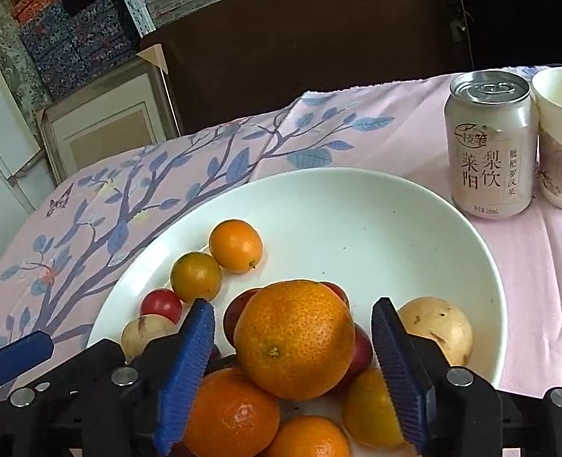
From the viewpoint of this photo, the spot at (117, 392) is 7.1 cm away.
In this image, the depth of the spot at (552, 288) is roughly 16.8 cm.
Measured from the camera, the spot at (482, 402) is 6.5 cm away.
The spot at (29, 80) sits 115.9 cm from the camera.
